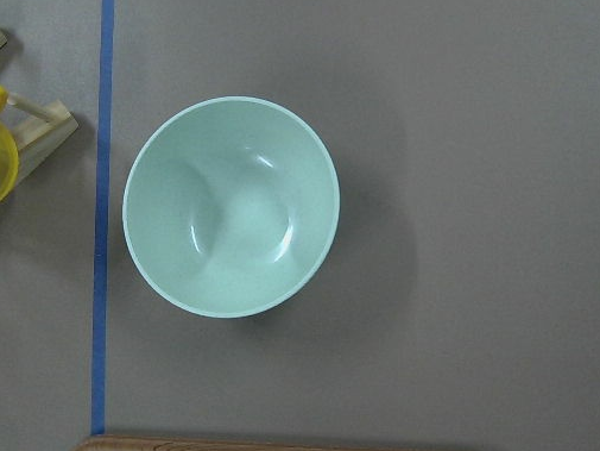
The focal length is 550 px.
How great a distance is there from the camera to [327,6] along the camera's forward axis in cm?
40.0

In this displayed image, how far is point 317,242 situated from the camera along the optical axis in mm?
336

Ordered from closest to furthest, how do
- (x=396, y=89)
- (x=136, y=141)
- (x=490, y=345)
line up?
(x=490, y=345) < (x=396, y=89) < (x=136, y=141)

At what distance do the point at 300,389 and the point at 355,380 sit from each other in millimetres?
37

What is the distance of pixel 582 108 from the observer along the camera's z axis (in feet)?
1.18

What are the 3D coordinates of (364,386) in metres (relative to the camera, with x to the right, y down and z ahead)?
(0.041, 0.104, 0.356)

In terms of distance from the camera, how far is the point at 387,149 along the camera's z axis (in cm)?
37.7

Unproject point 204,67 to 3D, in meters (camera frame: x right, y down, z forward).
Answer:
(-0.070, -0.117, 0.410)

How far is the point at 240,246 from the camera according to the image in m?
0.38

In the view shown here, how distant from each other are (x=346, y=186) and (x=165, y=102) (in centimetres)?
15.0

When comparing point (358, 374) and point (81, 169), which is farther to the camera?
point (81, 169)

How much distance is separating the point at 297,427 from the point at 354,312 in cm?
8.3

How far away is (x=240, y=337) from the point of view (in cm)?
37.5

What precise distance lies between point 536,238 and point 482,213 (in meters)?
0.04

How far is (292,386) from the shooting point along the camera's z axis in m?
0.36

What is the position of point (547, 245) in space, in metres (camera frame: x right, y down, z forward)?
(0.157, 0.013, 0.350)

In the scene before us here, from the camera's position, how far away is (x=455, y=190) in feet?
1.20

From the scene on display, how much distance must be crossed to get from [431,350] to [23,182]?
323 mm

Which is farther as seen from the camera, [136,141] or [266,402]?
[136,141]

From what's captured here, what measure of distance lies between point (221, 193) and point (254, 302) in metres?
0.09

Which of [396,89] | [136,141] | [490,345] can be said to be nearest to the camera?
[490,345]

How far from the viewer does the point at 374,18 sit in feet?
1.29
